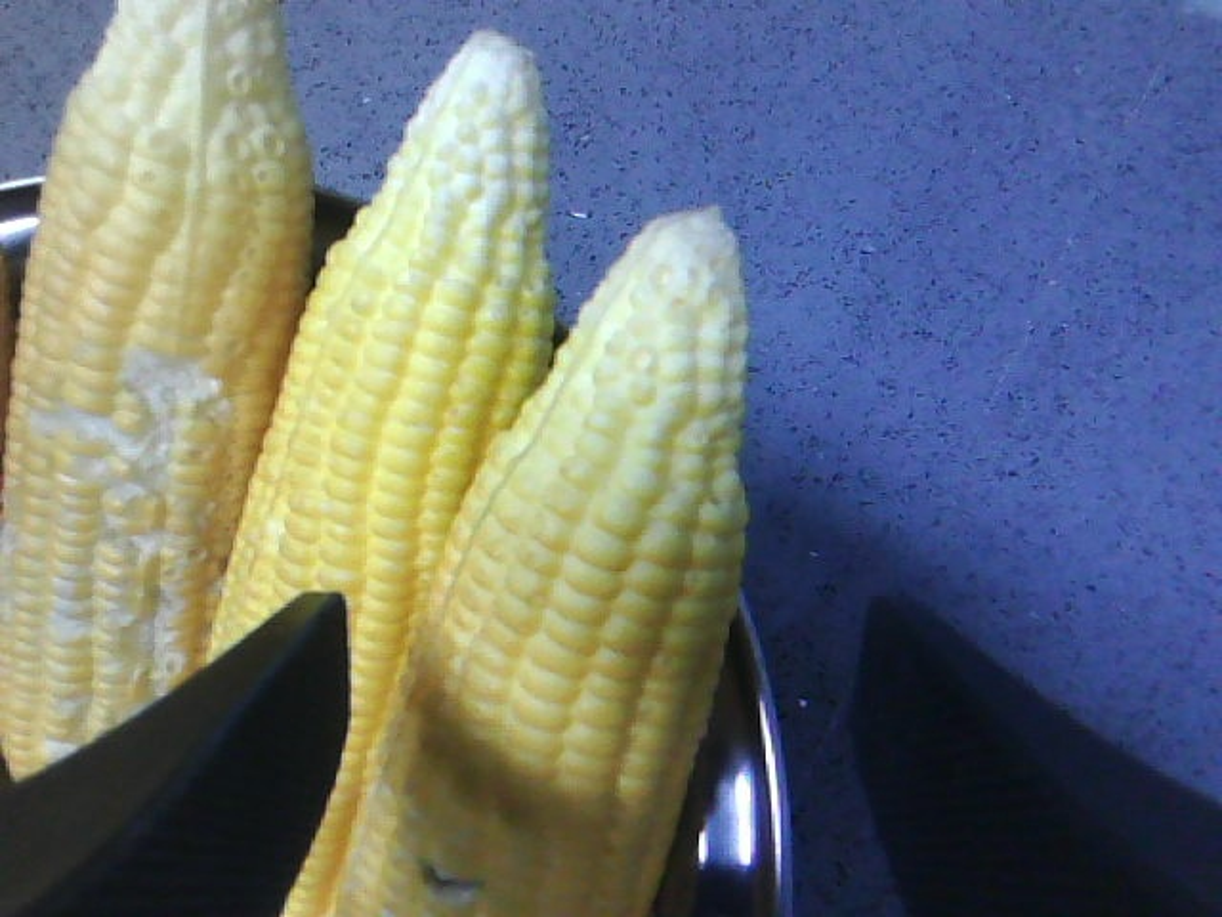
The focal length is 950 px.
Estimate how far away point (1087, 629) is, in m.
0.29
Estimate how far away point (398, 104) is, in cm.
36.4
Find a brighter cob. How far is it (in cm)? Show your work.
Position in the image: (566, 650)
Edges: (451, 538), (726, 625)
Span in the image = sqrt((726 - 451)^2 + (625 - 538)^2) = 288 px
Actual span: about 4.0 cm
Distance from the camera = focal length * actual span / span in the image = 950 * 4.0 / 288 = 13.2 cm
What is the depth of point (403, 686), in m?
0.14
